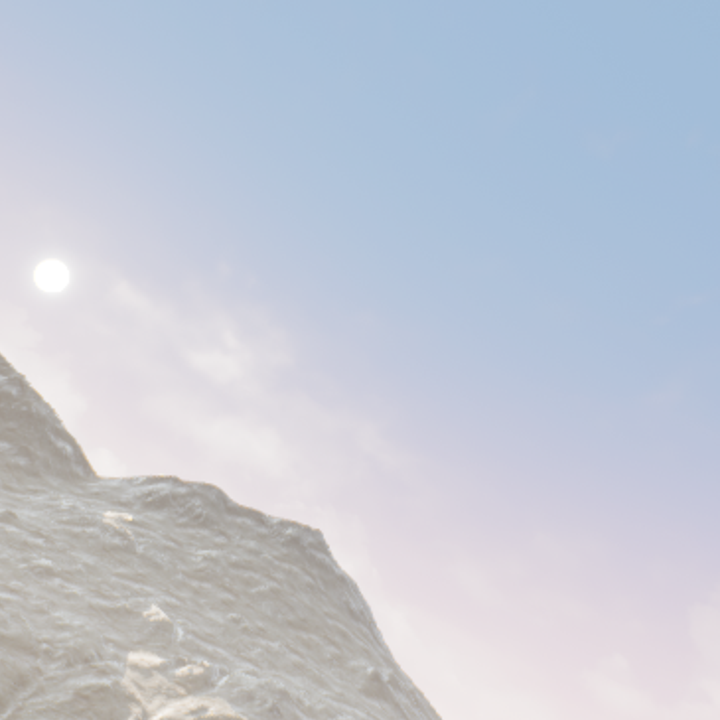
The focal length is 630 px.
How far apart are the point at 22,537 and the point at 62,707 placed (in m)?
33.3

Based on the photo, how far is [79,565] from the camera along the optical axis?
71.0 meters

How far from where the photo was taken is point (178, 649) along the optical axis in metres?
63.7

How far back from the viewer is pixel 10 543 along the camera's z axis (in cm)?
6558

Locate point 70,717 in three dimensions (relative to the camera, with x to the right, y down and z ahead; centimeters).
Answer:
(-2011, 2439, 4147)

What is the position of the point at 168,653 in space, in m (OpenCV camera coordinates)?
(-19.59, 29.22, 61.72)

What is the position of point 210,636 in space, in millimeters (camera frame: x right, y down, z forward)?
(-18226, 32216, 73153)

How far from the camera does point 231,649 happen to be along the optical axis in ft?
242

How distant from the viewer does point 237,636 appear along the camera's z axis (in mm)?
78623

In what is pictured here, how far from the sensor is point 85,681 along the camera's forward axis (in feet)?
153

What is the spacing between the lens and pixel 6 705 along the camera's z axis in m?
39.5

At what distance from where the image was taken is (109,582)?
71.6 metres

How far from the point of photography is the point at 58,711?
136 ft
